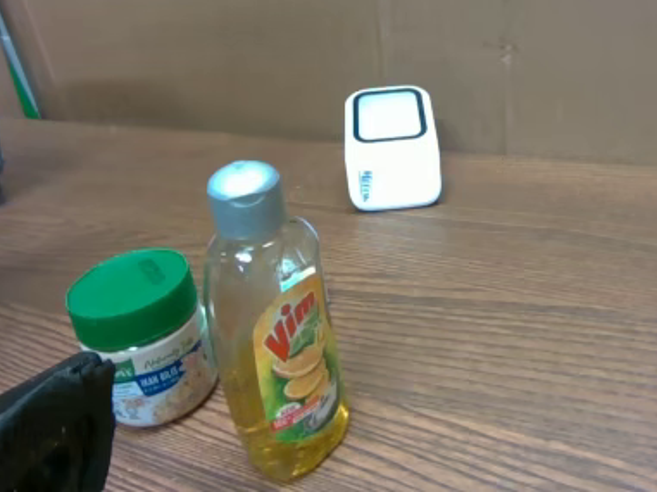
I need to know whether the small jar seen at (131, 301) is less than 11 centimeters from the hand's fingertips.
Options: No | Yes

No

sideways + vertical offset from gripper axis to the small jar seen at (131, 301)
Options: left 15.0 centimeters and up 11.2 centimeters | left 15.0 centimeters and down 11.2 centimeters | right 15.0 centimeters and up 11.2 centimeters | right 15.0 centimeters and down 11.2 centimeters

left 15.0 centimeters and down 11.2 centimeters

